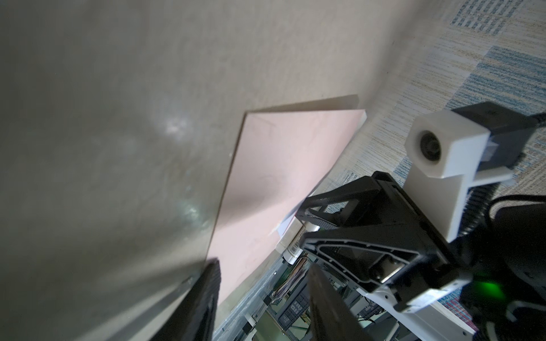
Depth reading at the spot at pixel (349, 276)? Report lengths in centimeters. Around 16.5 cm
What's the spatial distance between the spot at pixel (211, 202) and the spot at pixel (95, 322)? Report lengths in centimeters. Around 4.4 cm
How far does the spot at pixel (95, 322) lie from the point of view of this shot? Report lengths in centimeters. Around 5.5 cm
